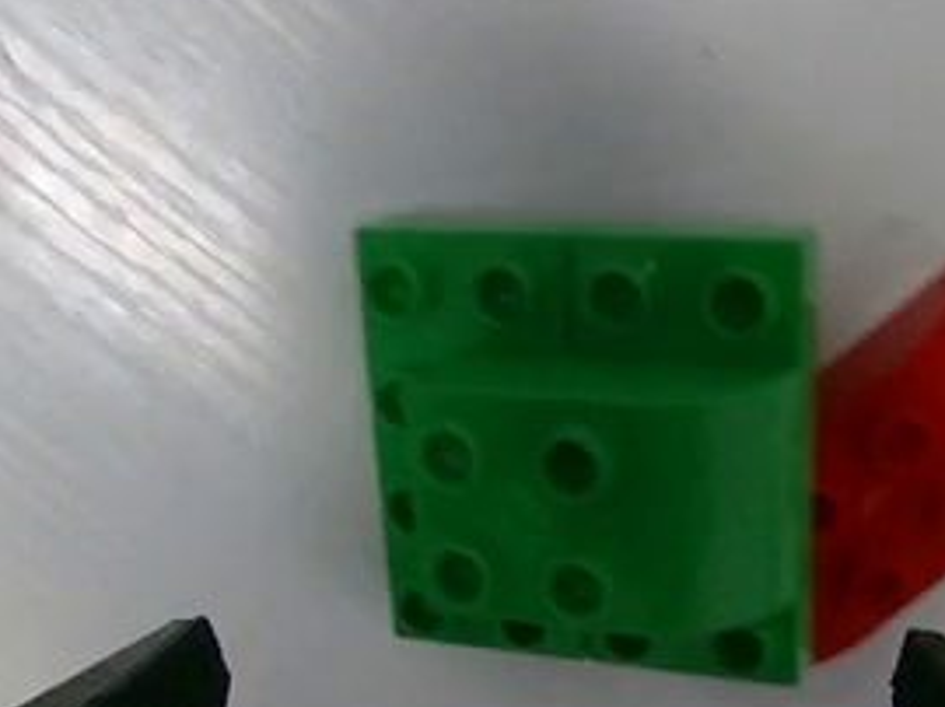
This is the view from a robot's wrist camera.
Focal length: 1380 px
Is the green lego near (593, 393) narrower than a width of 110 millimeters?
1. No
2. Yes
2.
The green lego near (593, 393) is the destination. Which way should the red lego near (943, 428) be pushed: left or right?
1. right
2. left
2.
